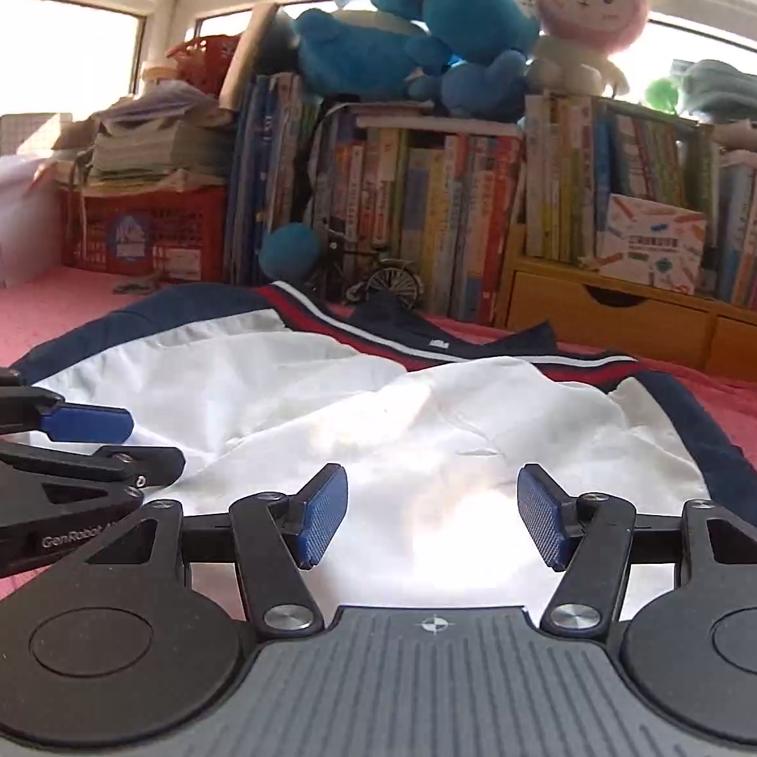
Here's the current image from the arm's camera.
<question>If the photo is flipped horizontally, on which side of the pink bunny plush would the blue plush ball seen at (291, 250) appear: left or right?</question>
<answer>Right.</answer>
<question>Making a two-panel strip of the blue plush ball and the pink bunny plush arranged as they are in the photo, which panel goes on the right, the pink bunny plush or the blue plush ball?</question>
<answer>The pink bunny plush.</answer>
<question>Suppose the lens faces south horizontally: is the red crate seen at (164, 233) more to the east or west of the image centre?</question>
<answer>East.</answer>
